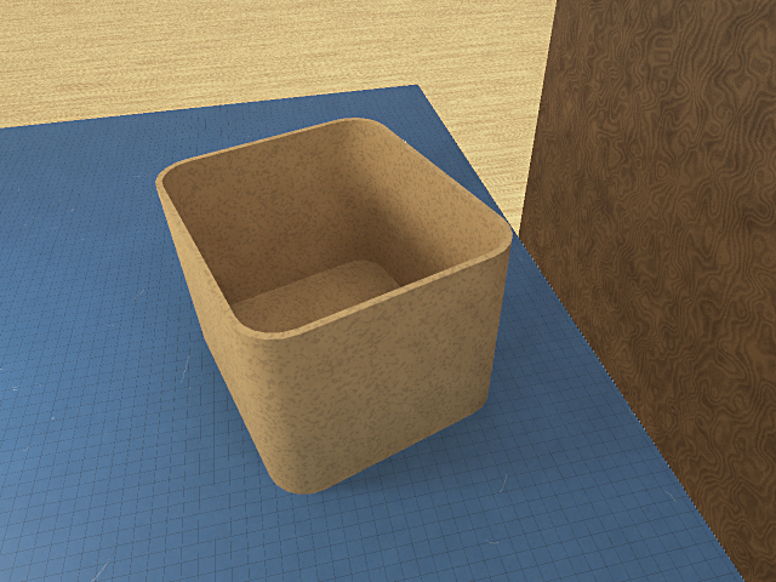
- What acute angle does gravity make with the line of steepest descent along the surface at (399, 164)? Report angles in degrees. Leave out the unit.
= 0
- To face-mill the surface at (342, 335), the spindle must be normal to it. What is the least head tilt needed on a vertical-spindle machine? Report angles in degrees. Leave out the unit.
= 90
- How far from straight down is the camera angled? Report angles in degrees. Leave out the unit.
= 48
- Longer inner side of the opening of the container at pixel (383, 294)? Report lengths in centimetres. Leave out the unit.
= 23.8
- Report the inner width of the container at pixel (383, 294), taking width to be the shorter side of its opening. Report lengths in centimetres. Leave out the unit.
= 20.3
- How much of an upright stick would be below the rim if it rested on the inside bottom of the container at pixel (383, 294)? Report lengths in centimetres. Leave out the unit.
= 17.3
